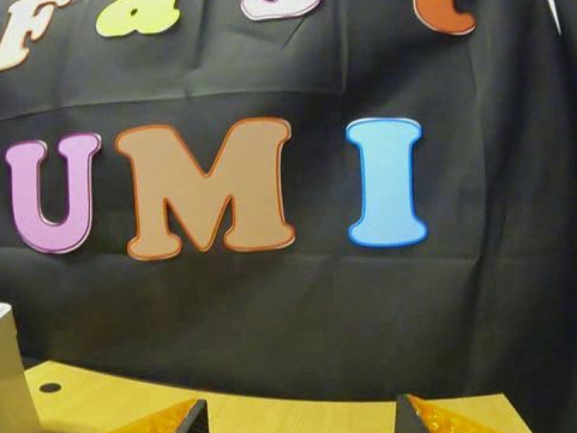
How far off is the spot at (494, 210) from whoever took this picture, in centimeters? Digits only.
69.6

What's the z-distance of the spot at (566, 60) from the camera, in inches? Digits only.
26.2

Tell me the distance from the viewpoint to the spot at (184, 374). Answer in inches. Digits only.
31.2

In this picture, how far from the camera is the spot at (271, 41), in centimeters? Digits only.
77.2

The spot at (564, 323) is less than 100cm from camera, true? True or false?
true

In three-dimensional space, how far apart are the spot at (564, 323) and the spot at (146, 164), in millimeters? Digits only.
974

